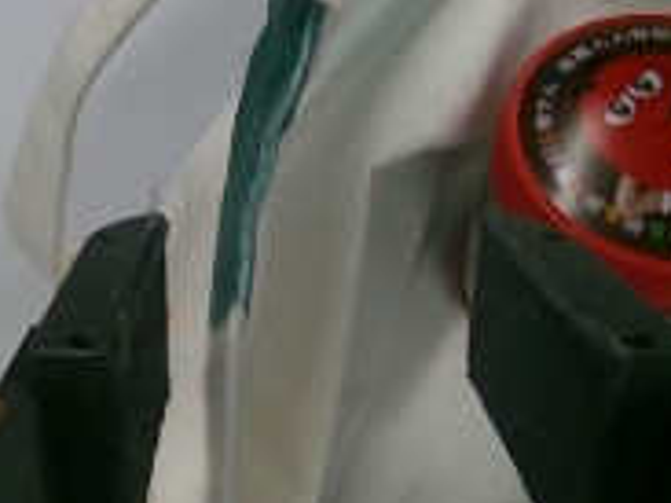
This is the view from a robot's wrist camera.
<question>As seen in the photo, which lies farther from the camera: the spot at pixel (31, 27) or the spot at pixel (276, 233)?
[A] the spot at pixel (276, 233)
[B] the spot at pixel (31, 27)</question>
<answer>B</answer>
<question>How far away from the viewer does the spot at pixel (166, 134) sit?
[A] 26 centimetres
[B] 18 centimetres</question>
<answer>A</answer>
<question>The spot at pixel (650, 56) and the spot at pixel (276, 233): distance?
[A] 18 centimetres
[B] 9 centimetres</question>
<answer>B</answer>
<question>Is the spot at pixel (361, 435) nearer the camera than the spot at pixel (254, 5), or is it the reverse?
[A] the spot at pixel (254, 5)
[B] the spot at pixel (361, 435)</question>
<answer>B</answer>
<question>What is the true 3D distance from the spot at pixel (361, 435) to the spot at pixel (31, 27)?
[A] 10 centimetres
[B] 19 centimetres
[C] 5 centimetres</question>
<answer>B</answer>
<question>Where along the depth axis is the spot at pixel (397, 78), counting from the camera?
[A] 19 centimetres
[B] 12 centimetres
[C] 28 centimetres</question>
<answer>A</answer>
